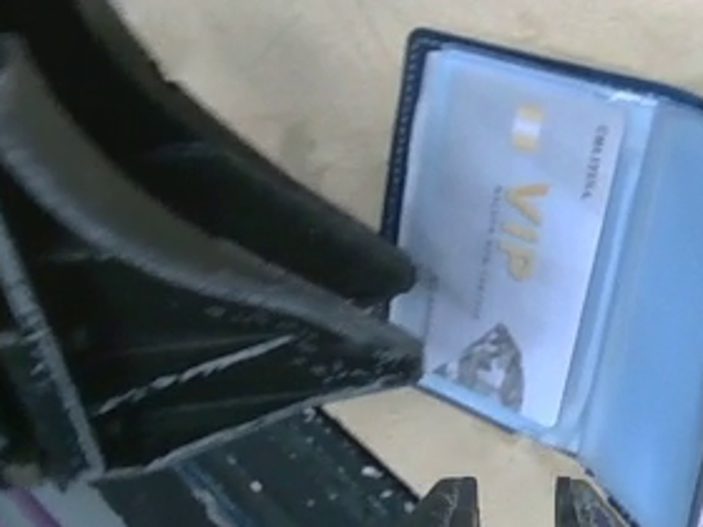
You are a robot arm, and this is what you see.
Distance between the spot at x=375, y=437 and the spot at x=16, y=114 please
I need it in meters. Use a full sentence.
The direct distance between the spot at x=375, y=437 and the spot at x=16, y=114 works out to 0.177 m.
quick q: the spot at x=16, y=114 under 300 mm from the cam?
Yes
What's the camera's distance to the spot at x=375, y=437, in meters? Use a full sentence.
The estimated depth of the spot at x=375, y=437 from the camera is 0.320 m.
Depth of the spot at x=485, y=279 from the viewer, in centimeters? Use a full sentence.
The camera sees the spot at x=485, y=279 at a depth of 26.7 cm.
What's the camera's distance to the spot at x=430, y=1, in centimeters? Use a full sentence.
The spot at x=430, y=1 appears at a camera distance of 28.5 cm.
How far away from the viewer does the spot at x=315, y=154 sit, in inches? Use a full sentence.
Seen from the camera, the spot at x=315, y=154 lies at a depth of 12.7 in.
